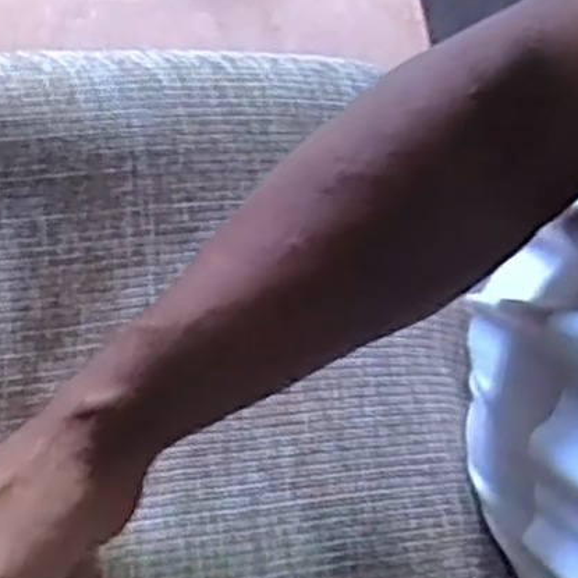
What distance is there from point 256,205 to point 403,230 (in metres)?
0.061

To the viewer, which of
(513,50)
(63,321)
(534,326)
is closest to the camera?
(513,50)

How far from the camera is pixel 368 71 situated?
56.8 centimetres

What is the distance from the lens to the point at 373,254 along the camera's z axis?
393 millimetres

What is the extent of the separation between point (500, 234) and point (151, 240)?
7.01 inches

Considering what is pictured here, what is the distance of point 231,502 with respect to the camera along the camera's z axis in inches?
18.69

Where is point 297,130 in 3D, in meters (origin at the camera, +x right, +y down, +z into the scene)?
(0.004, -0.087, 0.533)

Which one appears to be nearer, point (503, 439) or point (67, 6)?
point (503, 439)

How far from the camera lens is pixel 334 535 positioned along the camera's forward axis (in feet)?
1.588

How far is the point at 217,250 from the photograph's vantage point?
40.4cm

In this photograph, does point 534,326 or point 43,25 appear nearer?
point 534,326

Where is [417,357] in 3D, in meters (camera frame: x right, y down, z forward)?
(0.067, 0.035, 0.540)

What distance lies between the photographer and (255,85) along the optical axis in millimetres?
526

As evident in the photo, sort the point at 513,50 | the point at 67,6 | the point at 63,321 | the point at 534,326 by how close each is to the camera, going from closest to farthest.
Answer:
the point at 513,50 < the point at 534,326 < the point at 63,321 < the point at 67,6

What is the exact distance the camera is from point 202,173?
50.7cm

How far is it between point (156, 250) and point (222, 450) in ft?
0.342

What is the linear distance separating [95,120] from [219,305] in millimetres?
152

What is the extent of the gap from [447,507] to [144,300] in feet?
0.605

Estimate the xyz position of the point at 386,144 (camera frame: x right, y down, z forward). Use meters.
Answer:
(0.037, -0.057, 0.384)

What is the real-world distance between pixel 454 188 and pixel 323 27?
0.392 metres

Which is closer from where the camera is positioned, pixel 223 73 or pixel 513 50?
pixel 513 50

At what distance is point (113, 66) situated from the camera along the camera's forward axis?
0.507m

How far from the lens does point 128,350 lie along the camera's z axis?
0.392 meters
